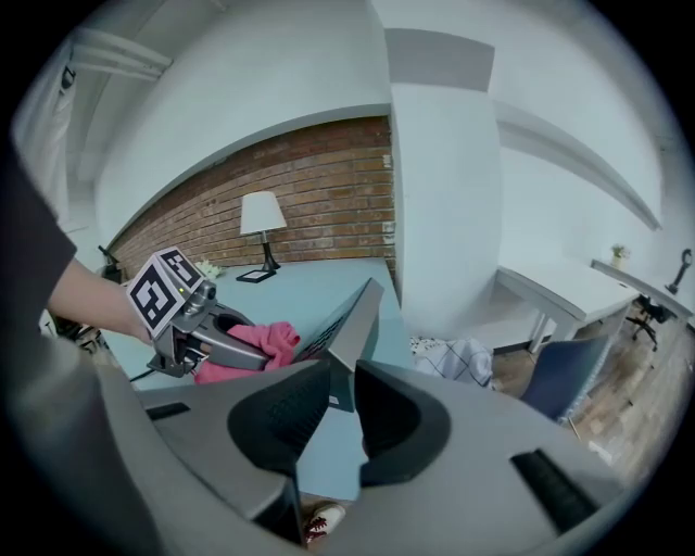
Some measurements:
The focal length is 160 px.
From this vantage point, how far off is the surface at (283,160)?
677 millimetres.
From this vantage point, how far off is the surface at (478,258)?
532 millimetres.
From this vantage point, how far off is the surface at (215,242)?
888 millimetres.
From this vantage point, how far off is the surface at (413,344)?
629 millimetres.
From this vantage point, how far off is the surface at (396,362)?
229 millimetres.
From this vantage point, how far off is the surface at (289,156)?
669 millimetres.
